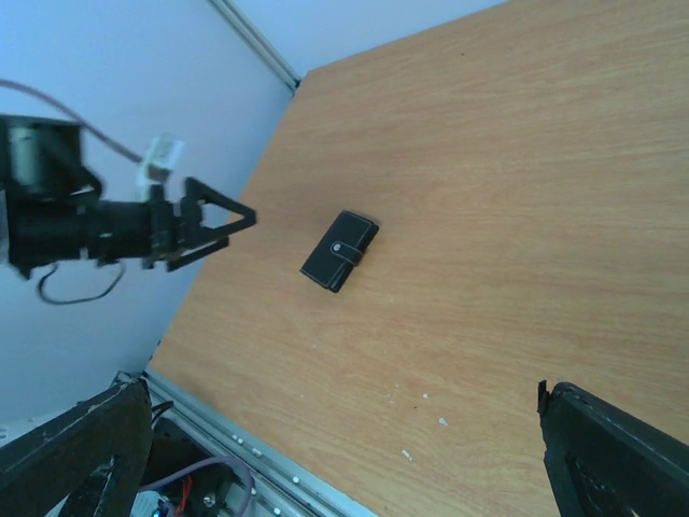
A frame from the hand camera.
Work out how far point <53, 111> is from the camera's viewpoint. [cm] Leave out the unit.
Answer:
68.5
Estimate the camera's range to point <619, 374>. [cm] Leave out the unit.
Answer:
31.6
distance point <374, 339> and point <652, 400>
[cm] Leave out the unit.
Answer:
25.4
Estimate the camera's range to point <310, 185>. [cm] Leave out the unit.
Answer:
70.9
